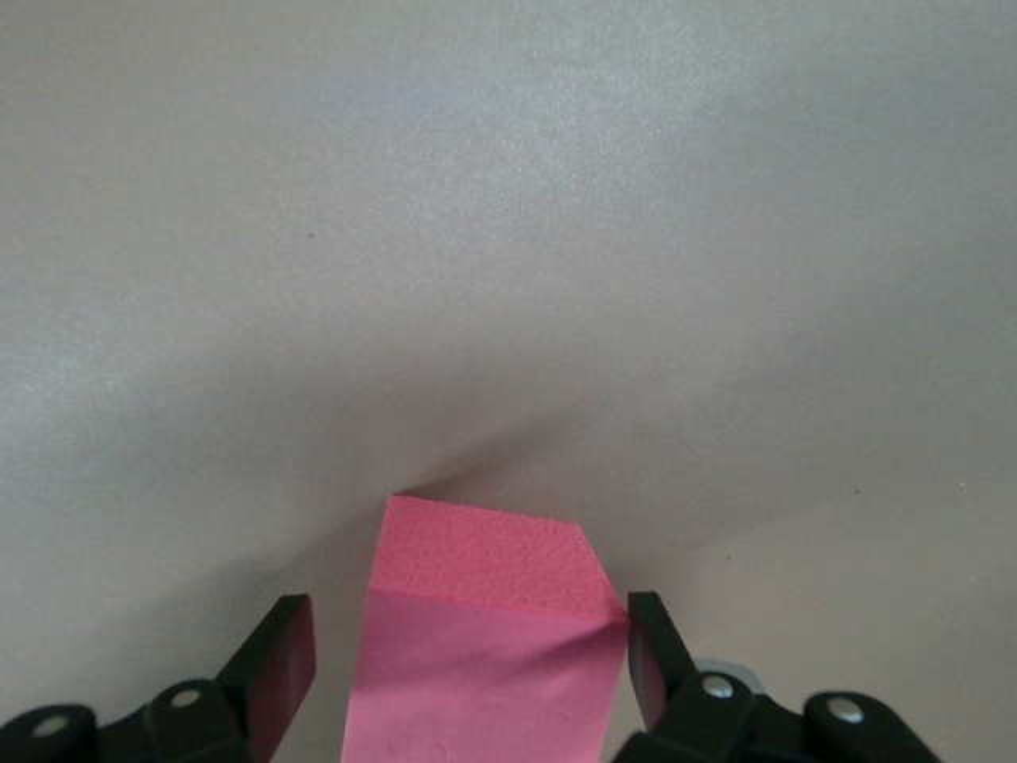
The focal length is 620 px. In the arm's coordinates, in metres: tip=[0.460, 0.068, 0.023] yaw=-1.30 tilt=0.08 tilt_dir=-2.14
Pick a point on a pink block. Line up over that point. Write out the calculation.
Pink block: pixel (485, 638)
Spot straight below the gripper: (471, 608)
Offset right in the image ≈ 0.003 m
Offset up in the image ≈ 0.008 m (measured in the arm's xy plane; from this camera angle, the point appears below the landing spot)
Image right, in the arm's axes = (cos(yaw), sin(yaw)) = (cos(-1.30), sin(-1.30)) = (0.267, -0.964)
Image up, in the arm's axes = (-sin(yaw), cos(yaw)) = (0.964, 0.267)
Move = offset right · image right + offset up · image up = 0.003 · (0.267, -0.964) + 0.008 · (0.964, 0.267) = (0.009, -0.001) m
Target = tip + move = (0.460, 0.068) + (0.009, -0.001) = (0.469, 0.067) m
Length of the move = √(0.009² + (-0.001)²) = 0.009 m
Lined up to begin with (within 0.02 m)? 0.009 < 0.02, so yes
